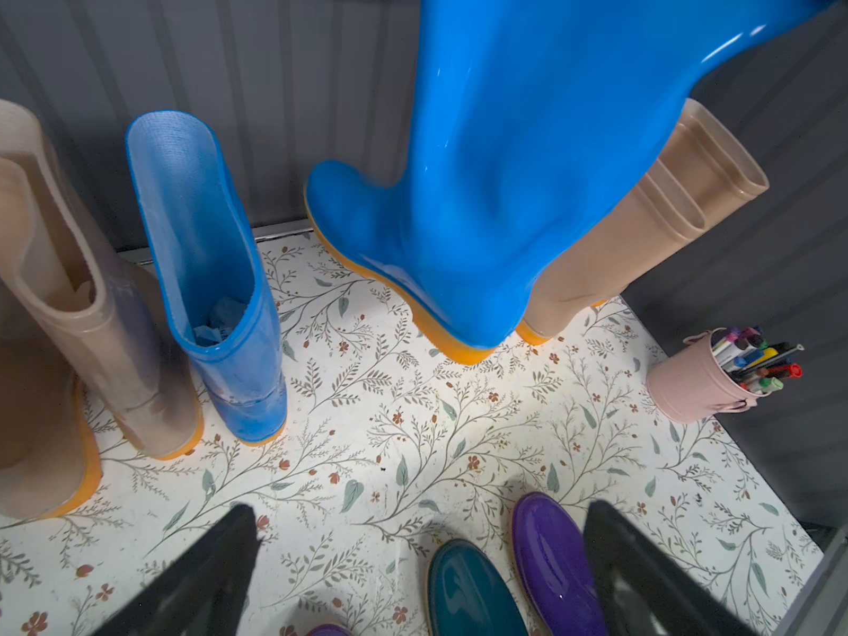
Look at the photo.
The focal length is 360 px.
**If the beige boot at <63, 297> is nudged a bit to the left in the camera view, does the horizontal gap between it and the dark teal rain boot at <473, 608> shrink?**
no

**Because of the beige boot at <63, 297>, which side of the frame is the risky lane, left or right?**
left

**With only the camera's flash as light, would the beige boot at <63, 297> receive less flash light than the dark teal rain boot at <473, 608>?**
no

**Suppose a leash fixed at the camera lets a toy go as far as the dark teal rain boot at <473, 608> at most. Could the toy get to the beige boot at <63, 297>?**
yes

